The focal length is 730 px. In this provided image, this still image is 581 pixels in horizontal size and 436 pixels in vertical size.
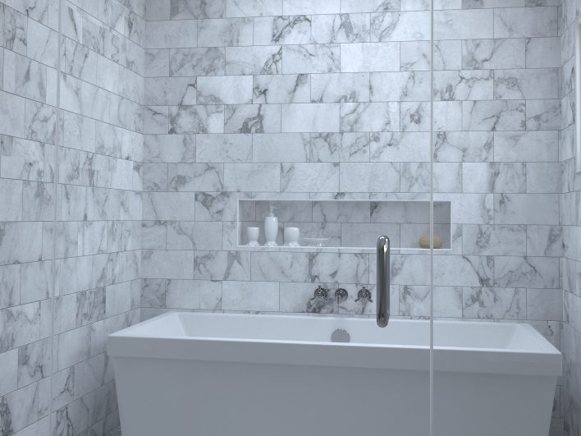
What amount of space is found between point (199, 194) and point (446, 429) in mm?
2643

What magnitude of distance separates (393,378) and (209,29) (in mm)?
3502

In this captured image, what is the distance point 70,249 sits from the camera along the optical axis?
5.07 metres

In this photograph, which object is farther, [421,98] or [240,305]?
[421,98]

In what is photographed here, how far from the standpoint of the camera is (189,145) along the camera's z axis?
6037mm

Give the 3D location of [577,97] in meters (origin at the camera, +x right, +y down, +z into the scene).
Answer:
(2.25, -0.95, 5.67)

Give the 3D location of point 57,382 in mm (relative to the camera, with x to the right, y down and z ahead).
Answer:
(-1480, 1042, 4682)

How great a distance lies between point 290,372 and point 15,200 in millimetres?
2147

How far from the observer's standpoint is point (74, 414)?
4.74 meters

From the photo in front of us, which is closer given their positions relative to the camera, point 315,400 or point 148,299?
point 315,400

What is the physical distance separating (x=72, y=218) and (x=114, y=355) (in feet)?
3.46

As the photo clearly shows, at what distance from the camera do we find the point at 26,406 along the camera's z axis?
444 cm

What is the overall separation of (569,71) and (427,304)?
2262 mm

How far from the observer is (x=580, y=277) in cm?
520

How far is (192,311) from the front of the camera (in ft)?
18.2

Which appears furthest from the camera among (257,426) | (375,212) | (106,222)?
(375,212)

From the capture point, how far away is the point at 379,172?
5.82 m

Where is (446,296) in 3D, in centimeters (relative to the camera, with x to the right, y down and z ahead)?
(116, 58, 547)

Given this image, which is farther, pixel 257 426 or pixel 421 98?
pixel 421 98

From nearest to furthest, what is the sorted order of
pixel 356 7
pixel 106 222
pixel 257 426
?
pixel 257 426 → pixel 106 222 → pixel 356 7

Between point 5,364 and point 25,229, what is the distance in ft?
2.98

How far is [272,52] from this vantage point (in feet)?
20.5

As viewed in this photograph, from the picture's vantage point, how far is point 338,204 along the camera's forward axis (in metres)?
5.84
